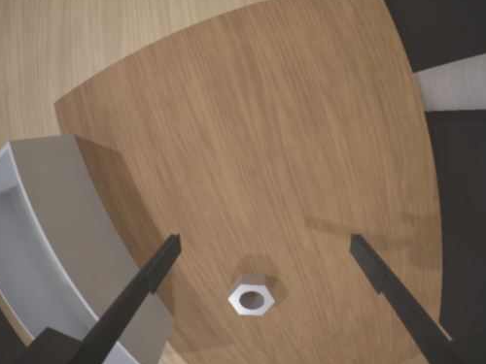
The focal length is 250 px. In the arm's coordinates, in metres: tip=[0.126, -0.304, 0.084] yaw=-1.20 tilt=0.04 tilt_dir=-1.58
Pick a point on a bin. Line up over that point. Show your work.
Bin: at (71, 243)
Spot straight below the gripper: (261, 190)
Error right in the image ≈ -0.157 m
Error up in the image ≈ -0.030 m
Image right, in the arm's axes = (cos(yaw), sin(yaw)) = (cos(-1.20), sin(-1.20)) = (0.362, -0.932)
Image up, in the arm's axes = (-sin(yaw), cos(yaw)) = (0.932, 0.362)
Move = error right × image right + error up × image up = -0.157 × (0.362, -0.932) + (-0.030) × (0.932, 0.362) = (-0.085, 0.135) m
New position = tip + move = (0.126, -0.304) + (-0.085, 0.135) = (0.041, -0.169) m
Length of the move = √((-0.085)² + 0.135²) = 0.160 m
Lined up already (within 0.02 m)? 0.160 ≥ 0.02, so no
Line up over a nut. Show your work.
Nut: at (252, 302)
Spot straight below the gripper: (261, 190)
Error right in the image ≈ -0.011 m
Error up in the image ≈ -0.118 m
Image right, in the arm's axes = (cos(yaw), sin(yaw)) = (cos(-1.20), sin(-1.20)) = (0.362, -0.932)
Image up, in the arm's axes = (-sin(yaw), cos(yaw)) = (0.932, 0.362)
Move = error right × image right + error up × image up = -0.011 × (0.362, -0.932) + (-0.118) × (0.932, 0.362) = (-0.114, -0.032) m
New position = tip + move = (0.126, -0.304) + (-0.114, -0.032) = (0.012, -0.336) m
Length of the move = √((-0.114)² + (-0.032)²) = 0.118 m
Lined up already (within 0.02 m)? 0.118 ≥ 0.02, so no
